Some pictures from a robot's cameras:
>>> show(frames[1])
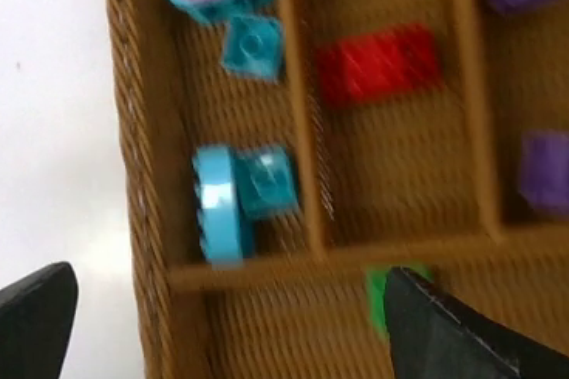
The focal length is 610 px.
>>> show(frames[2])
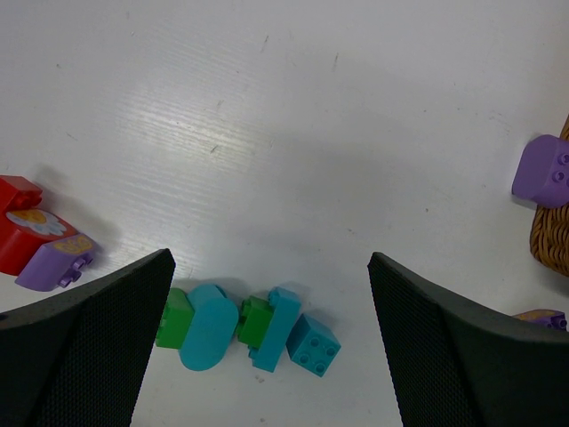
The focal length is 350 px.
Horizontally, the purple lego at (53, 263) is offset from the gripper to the left.
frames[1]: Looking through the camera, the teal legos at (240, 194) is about thirty-five centimetres away.
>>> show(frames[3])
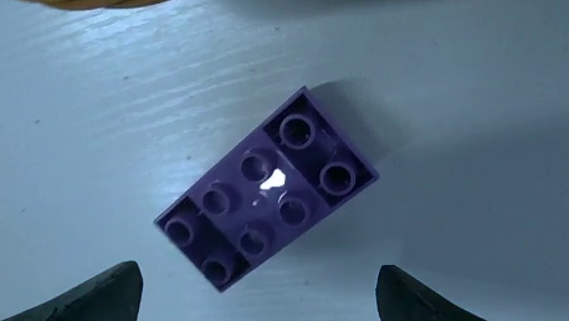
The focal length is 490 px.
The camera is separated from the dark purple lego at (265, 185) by fourteen centimetres.
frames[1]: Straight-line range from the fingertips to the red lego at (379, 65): twenty-two centimetres.
